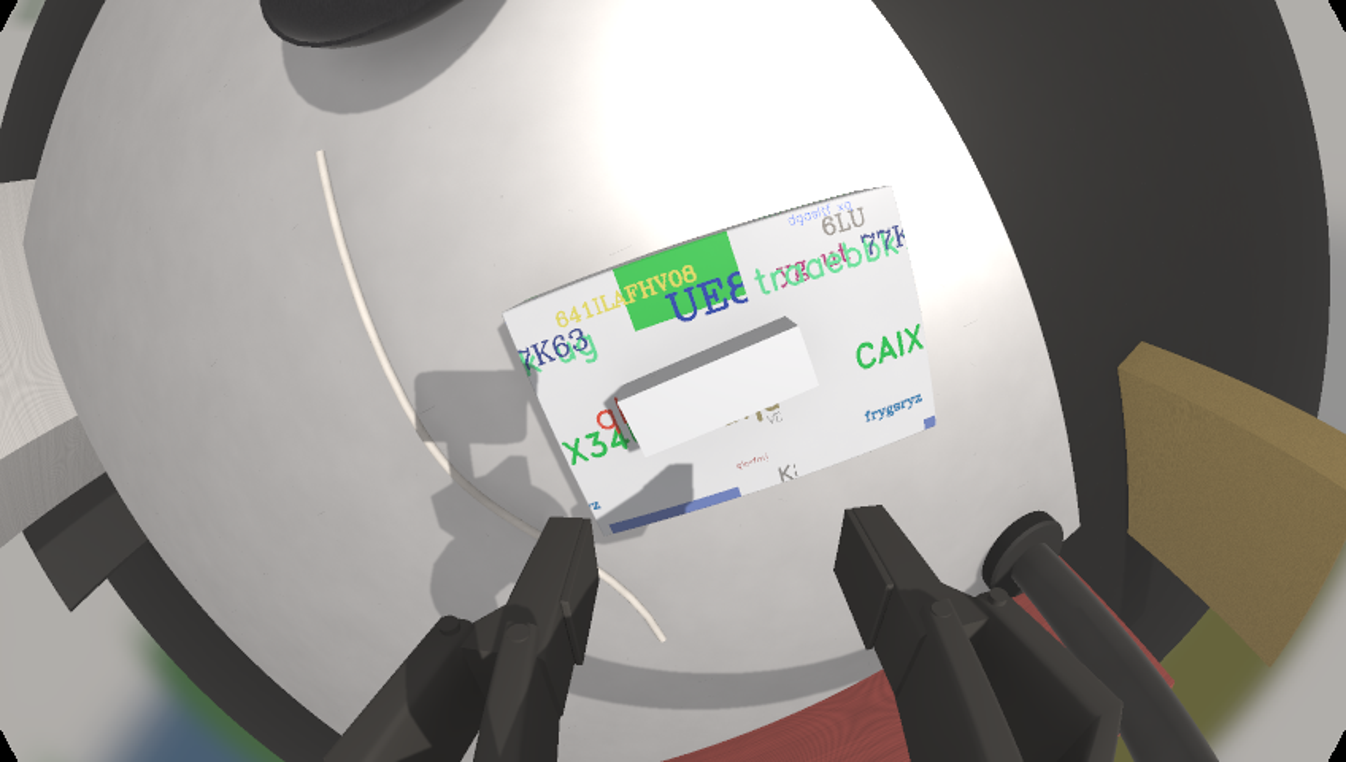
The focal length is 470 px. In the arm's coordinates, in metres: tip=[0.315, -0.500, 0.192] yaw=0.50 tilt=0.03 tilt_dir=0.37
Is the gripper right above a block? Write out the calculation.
Block: at (718, 386)
Where the gripper would land: (697, 418)
Error right in the picture ≈ 0.010 m
Error up in the picture ≈ 0.015 m
Picture right, in the arm's axes = (cos(yaw), sin(yaw)) = (cos(0.50), sin(0.50)) = (0.878, 0.479)
Picture up, in the arm's axes = (-sin(yaw), cos(yaw)) = (-0.479, 0.878)
Move = error right × picture right + error up × picture up = 0.010 × (0.878, 0.479) + 0.015 × (-0.479, 0.878) = (0.002, 0.018) m
Goal = tip + move = (0.315, -0.500) + (0.002, 0.018) = (0.317, -0.482) m
Length of the move = √(0.002² + 0.018²) = 0.018 m
Lined up (within 0.02 m)? 0.018 < 0.02, so yes
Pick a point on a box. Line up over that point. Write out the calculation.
Box: at (713, 304)
Where the gripper would land: (697, 418)
Error right in the picture ≈ 0.009 m
Error up in the picture ≈ 0.048 m
Picture right, in the arm's axes = (cos(yaw), sin(yaw)) = (cos(0.50), sin(0.50)) = (0.878, 0.479)
Picture up, in the arm's axes = (-sin(yaw), cos(yaw)) = (-0.479, 0.878)
Move = error right × picture right + error up × picture up = 0.009 × (0.878, 0.479) + 0.048 × (-0.479, 0.878) = (-0.015, 0.046) m
Goal = tip + move = (0.315, -0.500) + (-0.015, 0.046) = (0.300, -0.454) m
Length of the move = √((-0.015)² + 0.046²) = 0.048 m
Lined up already (within 0.02 m)? 0.048 ≥ 0.02, so no
